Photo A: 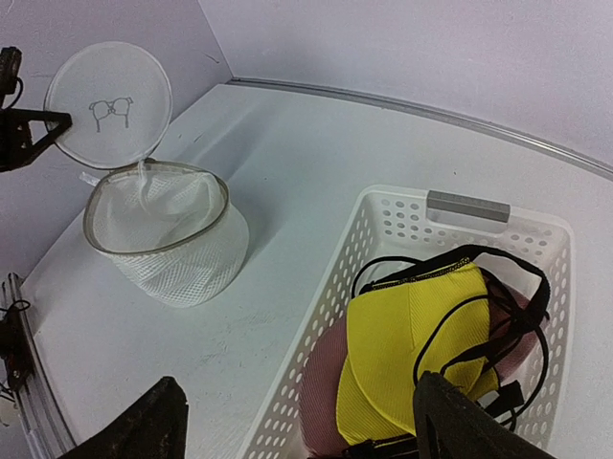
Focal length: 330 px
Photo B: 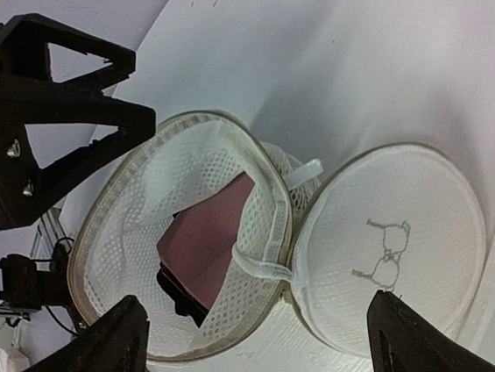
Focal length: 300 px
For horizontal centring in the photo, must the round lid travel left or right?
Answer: left
